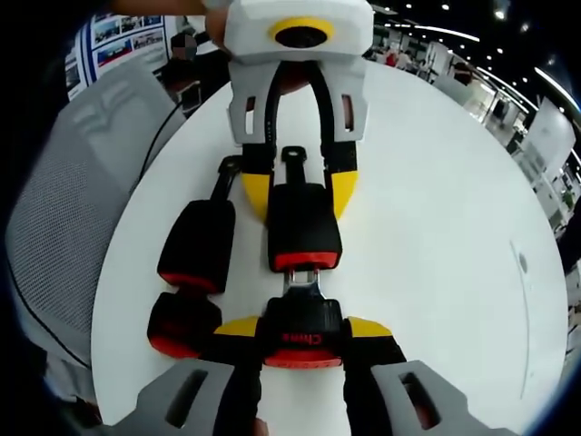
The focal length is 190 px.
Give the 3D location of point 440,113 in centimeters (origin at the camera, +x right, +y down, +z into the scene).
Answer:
(49.4, -38.3, 43.3)

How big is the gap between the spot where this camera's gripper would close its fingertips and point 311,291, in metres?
0.02

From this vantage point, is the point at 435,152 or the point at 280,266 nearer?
the point at 280,266

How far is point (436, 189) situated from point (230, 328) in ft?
0.92

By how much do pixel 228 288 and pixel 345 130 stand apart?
5.97 inches

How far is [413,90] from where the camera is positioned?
1.807ft

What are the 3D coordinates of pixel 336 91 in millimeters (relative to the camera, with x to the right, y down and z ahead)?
(28, -92, 107)

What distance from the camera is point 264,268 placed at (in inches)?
5.99

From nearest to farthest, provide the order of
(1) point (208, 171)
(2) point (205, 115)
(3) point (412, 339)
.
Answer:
(3) point (412, 339)
(1) point (208, 171)
(2) point (205, 115)

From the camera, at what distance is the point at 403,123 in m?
0.32

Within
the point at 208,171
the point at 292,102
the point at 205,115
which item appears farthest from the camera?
the point at 292,102

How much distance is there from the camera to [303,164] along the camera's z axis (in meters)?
0.22

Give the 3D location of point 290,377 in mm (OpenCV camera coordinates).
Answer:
(-4, 109, 107)

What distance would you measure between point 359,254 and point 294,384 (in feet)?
0.39

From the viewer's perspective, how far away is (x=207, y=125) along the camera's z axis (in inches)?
10.97

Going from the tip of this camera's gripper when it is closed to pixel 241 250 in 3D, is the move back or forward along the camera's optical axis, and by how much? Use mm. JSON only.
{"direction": "forward", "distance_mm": 35}

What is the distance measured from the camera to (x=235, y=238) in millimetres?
166

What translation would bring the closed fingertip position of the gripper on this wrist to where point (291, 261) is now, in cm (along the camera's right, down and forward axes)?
(-0.7, -3.6, 1.0)

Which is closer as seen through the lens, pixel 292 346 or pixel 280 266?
pixel 292 346

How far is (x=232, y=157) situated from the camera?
21.7 centimetres

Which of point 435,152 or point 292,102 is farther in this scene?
point 292,102

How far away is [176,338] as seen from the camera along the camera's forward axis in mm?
90

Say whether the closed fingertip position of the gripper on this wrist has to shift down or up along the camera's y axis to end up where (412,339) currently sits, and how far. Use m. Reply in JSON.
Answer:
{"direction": "down", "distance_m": 0.034}

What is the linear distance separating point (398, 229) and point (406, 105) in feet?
1.47

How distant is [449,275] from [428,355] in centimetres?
8.5

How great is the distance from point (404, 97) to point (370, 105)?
24.3 centimetres

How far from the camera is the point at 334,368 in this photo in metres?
0.11
